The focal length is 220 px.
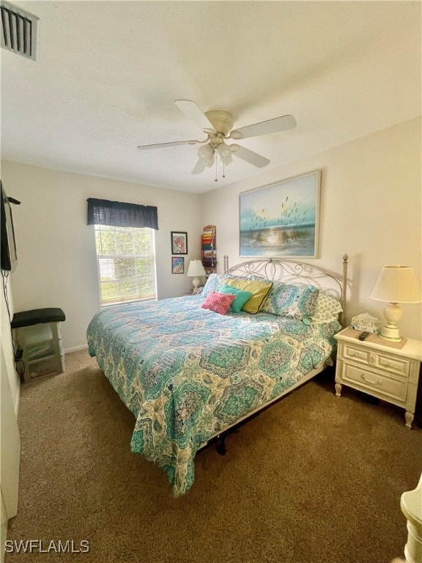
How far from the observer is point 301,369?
6.54 ft

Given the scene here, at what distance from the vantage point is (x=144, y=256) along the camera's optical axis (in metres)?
3.86

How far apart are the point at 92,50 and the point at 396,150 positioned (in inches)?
98.1

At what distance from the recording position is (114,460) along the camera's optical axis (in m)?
1.55

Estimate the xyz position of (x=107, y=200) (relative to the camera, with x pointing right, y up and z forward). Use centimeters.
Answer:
(-156, 122, 333)

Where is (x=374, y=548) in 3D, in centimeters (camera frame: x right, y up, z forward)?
(79, -129, 107)

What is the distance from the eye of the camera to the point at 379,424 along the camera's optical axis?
1.81 m

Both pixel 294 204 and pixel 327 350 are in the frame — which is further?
pixel 294 204

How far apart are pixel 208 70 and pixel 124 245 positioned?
2760mm

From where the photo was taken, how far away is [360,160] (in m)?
2.25

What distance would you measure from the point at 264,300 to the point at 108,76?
2.36 metres

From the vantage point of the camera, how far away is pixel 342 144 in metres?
2.36

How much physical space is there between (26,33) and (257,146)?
1.93m

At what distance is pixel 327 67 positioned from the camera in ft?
4.45

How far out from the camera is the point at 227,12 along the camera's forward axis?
1045 mm

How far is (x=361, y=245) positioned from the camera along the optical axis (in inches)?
91.2

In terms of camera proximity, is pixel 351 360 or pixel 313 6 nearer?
pixel 313 6

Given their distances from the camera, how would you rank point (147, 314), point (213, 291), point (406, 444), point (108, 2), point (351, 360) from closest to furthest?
point (108, 2), point (406, 444), point (351, 360), point (147, 314), point (213, 291)

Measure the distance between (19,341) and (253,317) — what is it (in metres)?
2.59

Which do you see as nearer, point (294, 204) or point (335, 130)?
point (335, 130)

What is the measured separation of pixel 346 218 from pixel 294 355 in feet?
5.24

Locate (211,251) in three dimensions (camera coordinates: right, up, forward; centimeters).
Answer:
(1, 57, 412)

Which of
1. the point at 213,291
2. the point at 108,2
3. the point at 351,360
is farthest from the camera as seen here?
the point at 213,291
